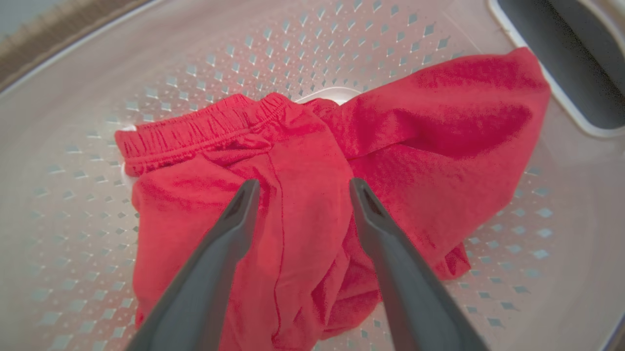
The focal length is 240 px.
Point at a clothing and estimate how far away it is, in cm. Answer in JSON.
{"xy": [390, 141], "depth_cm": 16.1}
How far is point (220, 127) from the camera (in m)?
0.15
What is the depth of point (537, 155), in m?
0.14
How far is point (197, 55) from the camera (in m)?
0.13
